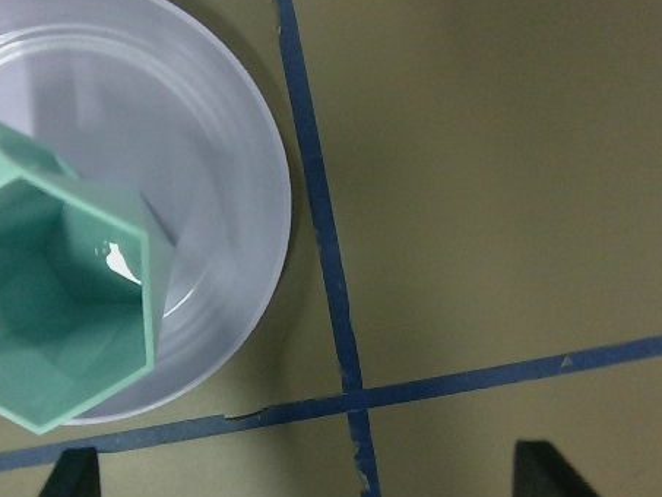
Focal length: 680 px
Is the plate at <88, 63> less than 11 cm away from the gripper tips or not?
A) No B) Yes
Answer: A
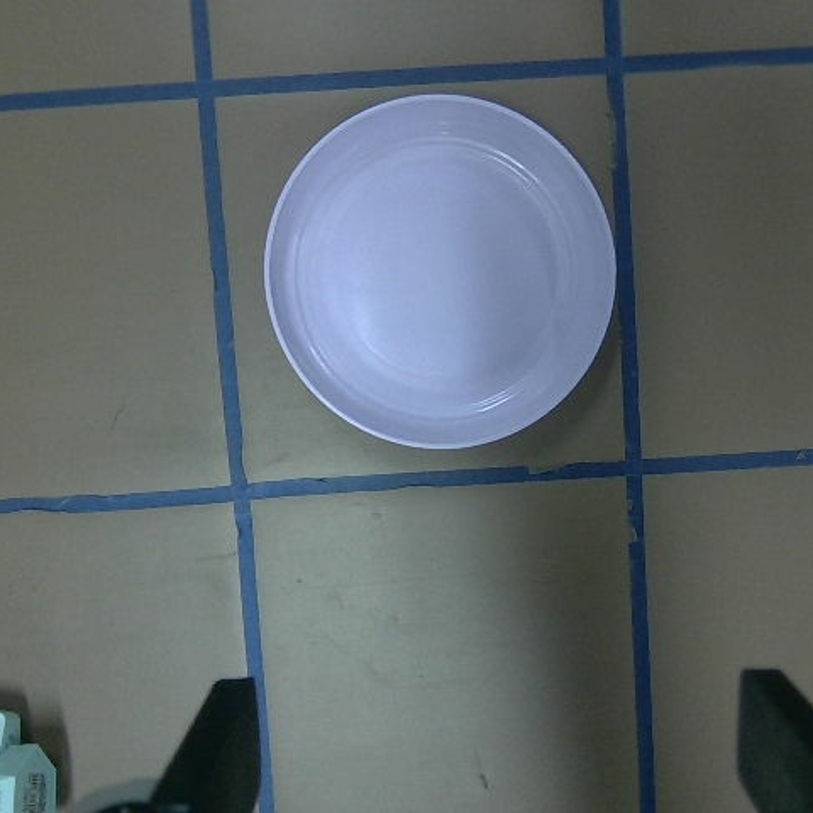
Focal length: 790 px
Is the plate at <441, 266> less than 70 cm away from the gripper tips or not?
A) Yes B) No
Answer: A
